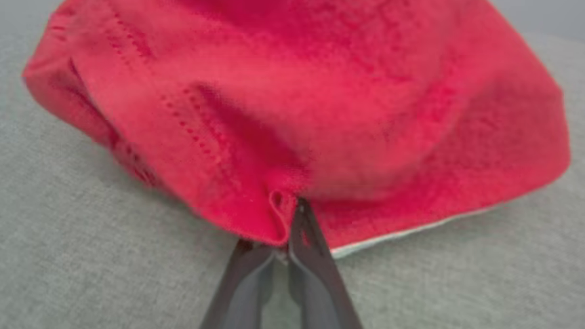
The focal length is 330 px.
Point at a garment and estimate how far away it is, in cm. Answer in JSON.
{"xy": [278, 72], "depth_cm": 9.1}
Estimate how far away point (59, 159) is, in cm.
14.0
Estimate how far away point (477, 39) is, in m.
0.096
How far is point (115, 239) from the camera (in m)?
0.117
